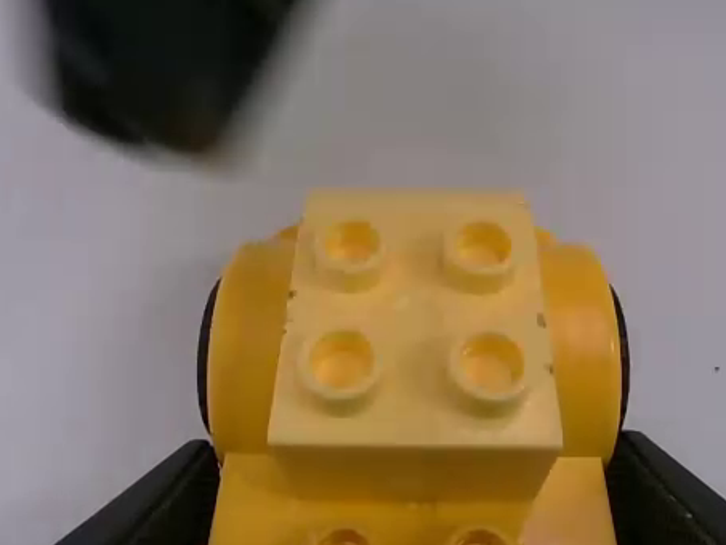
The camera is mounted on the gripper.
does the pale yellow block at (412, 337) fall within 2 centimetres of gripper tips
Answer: nope
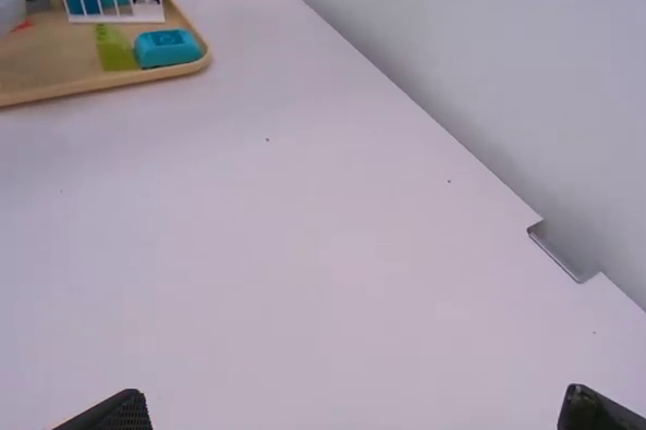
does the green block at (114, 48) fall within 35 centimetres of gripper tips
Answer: nope
